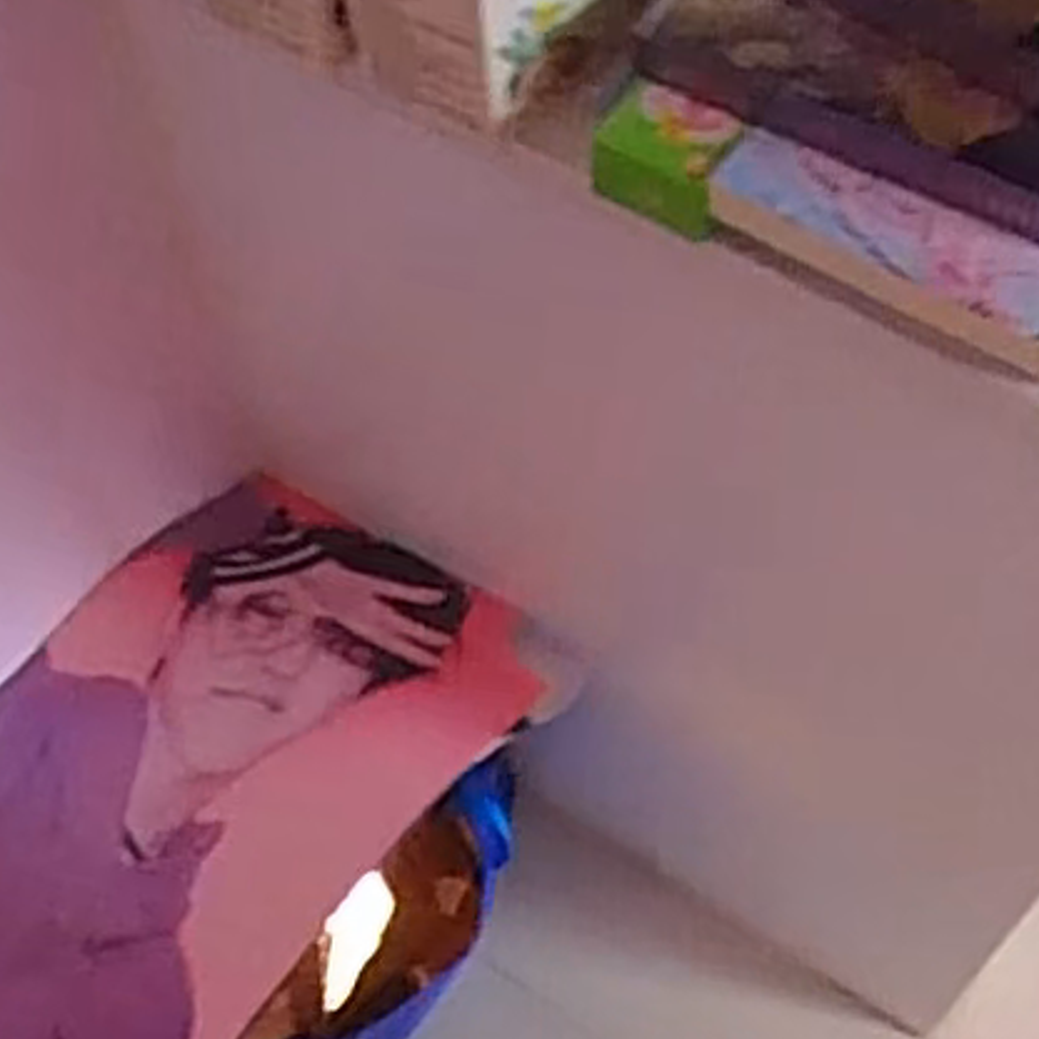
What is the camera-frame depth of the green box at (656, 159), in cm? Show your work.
Edge pixels: (594, 130), (713, 180)
True size across the view ≈ 5.0 cm
Size in pixels = √((713 − 594)² + (180 − 130)²) = 129 px
Focal length ≈ 1540 px
Depth = focal length × true size / size in pixels = 1540 × 5.0 / 129 = 59.7 cm
